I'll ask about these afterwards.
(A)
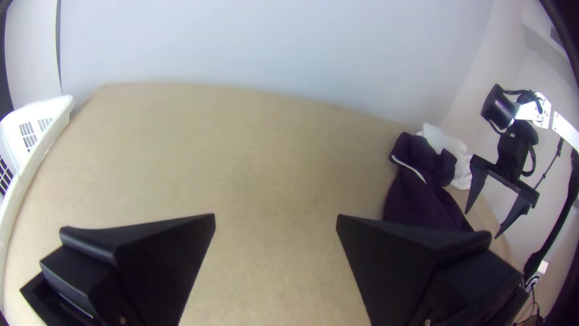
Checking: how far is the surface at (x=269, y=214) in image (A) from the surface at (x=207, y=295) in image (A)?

~4.5 inches.

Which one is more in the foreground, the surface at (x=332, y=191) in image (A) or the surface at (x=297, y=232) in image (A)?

The surface at (x=297, y=232) in image (A).

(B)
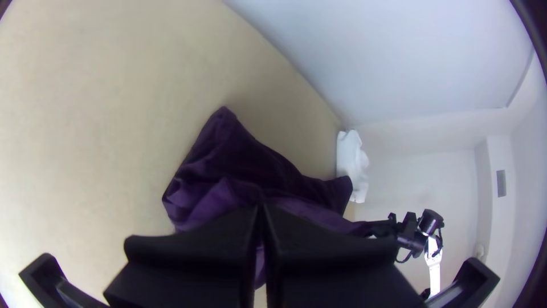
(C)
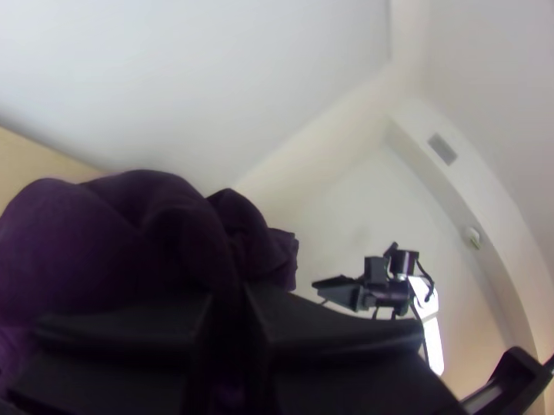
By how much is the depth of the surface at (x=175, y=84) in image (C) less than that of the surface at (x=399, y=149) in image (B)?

30.2 inches.

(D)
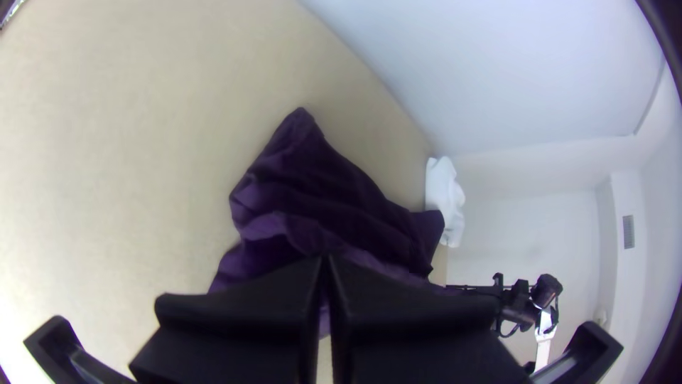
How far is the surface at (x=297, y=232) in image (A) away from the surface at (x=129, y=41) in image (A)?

~20.4 inches.

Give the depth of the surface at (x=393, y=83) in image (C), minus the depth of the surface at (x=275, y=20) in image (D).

45.9 inches.

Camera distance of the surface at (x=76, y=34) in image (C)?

~14.8 inches.

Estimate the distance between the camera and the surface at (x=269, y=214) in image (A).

~9.2 inches.

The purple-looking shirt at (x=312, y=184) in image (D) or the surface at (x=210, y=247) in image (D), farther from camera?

The purple-looking shirt at (x=312, y=184) in image (D).

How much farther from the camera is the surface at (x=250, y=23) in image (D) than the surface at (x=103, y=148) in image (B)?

3.9 inches.

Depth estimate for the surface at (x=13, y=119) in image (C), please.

~15.2 inches.

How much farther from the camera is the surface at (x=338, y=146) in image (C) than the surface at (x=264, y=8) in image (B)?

46.8 inches.

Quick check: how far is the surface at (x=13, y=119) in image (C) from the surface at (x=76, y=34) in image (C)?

~10.9 inches.

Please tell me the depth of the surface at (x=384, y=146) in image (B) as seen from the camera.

~56.0 inches.

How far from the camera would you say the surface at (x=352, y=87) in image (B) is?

~30.9 inches.

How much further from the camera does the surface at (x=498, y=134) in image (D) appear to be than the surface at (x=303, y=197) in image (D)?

~24.6 inches.

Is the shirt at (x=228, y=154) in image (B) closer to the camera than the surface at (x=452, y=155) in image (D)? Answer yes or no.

Yes.

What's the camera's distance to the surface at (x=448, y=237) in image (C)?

~72.6 inches.

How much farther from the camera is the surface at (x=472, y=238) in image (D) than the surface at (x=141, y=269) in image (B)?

67.5 inches.

